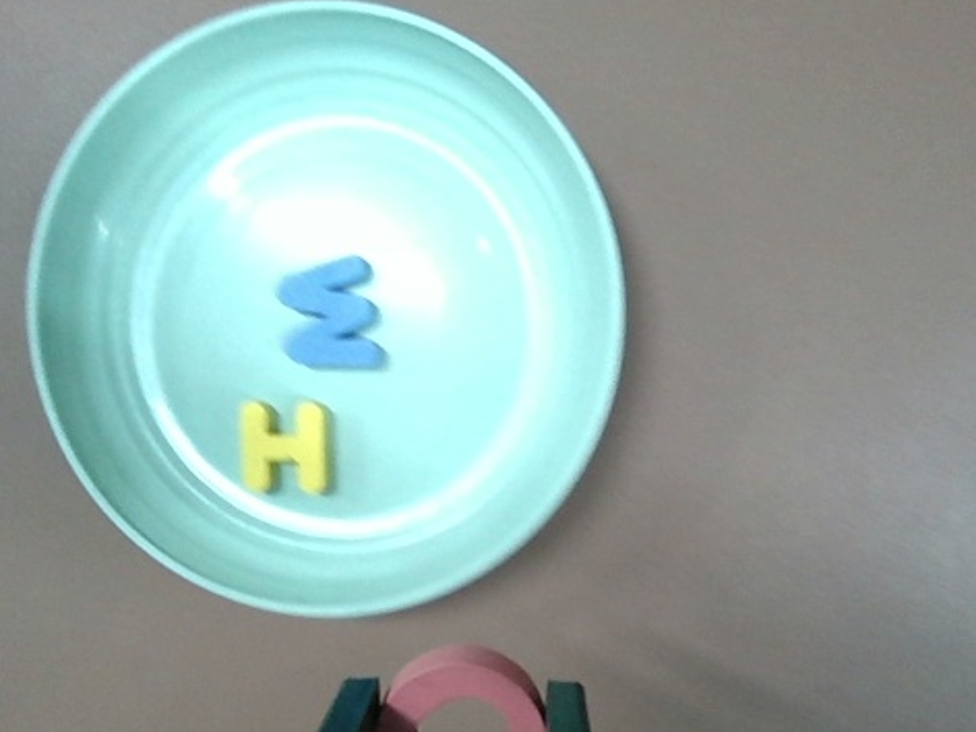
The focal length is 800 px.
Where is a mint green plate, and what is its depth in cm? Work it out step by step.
Pixel: (294, 137)
Edge pixels: (326, 1), (326, 615)
Size in the image = 615 - 1 = 614 px
Physical size ≈ 19.8 cm
Depth = focal length * physical size / size in the image = 800 * 19.8 / 614 = 25.8 cm
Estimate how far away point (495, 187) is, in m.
0.27
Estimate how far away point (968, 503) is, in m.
0.28
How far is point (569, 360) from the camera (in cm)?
26.6
